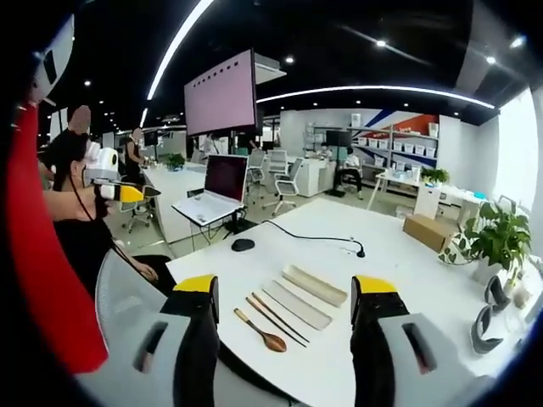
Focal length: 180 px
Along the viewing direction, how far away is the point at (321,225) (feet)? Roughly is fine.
around 3 feet
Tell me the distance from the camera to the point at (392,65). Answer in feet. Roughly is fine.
around 8 feet
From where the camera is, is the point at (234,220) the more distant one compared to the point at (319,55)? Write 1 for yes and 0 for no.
0
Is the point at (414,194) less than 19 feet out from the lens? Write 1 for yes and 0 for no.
1
